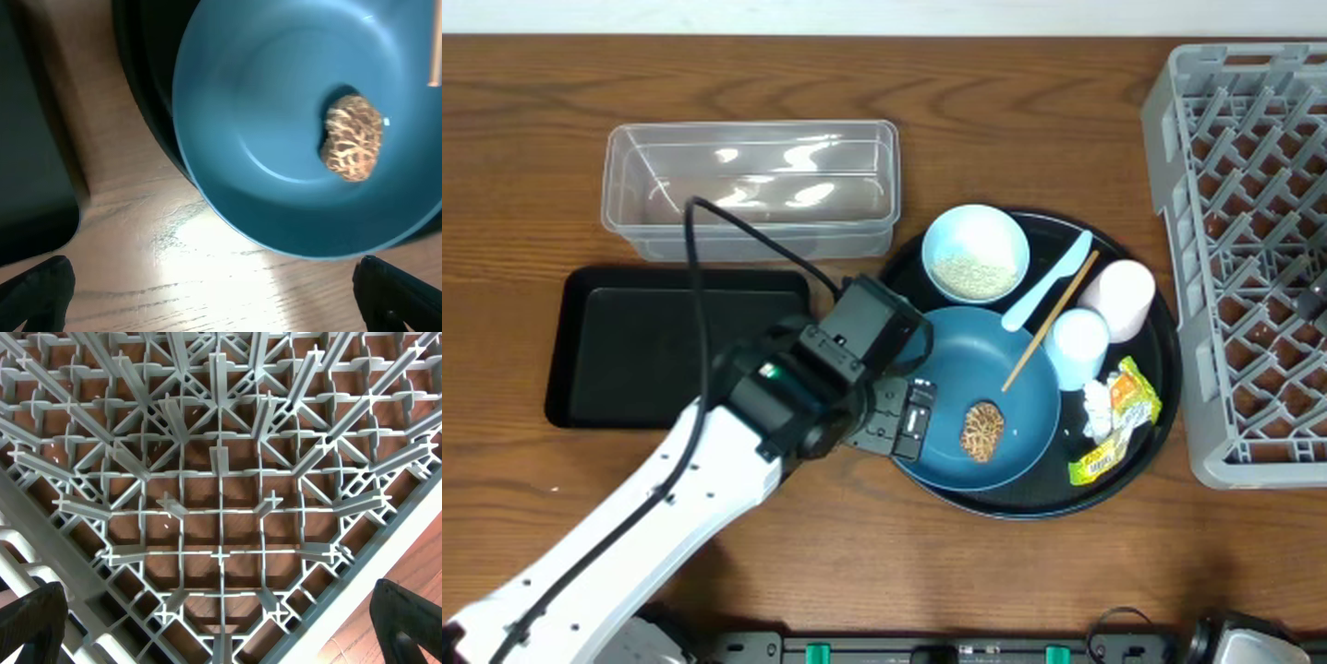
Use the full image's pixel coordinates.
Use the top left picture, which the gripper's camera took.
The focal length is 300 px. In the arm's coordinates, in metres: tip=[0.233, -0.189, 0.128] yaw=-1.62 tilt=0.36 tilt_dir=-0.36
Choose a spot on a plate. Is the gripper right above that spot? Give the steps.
Plate: pixel (288, 138)
Where the gripper would land: (193, 189)
Error right in the picture ~ 0.071 m
Error up in the picture ~ 0.041 m
Picture right, in the arm's axes = (cos(yaw), sin(yaw)) = (cos(-1.62), sin(-1.62)) = (-0.049, -0.999)
Picture up, in the arm's axes = (-sin(yaw), cos(yaw)) = (0.999, -0.049)
Move = error right * picture right + error up * picture up = 0.071 * (-0.049, -0.999) + 0.041 * (0.999, -0.049) = (0.037, -0.073) m
Target = tip + move = (0.233, -0.189) + (0.037, -0.073) = (0.270, -0.262) m
Length of the move = sqrt(0.037**2 + (-0.073)**2) = 0.082 m
Lined up (within 0.02 m)? 0.082 >= 0.02, so no
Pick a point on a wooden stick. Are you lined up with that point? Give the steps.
Wooden stick: pixel (440, 41)
Where the gripper would land: (193, 189)
Error right in the picture ~ 0.162 m
Error up in the picture ~ 0.107 m
Picture right, in the arm's axes = (cos(yaw), sin(yaw)) = (cos(-1.62), sin(-1.62)) = (-0.049, -0.999)
Picture up, in the arm's axes = (-sin(yaw), cos(yaw)) = (0.999, -0.049)
Move = error right * picture right + error up * picture up = 0.162 * (-0.049, -0.999) + 0.107 * (0.999, -0.049) = (0.099, -0.167) m
Target = tip + move = (0.233, -0.189) + (0.099, -0.167) = (0.332, -0.356) m
Length of the move = sqrt(0.099**2 + (-0.167)**2) = 0.194 m
Lined up (within 0.02 m)? 0.194 >= 0.02, so no
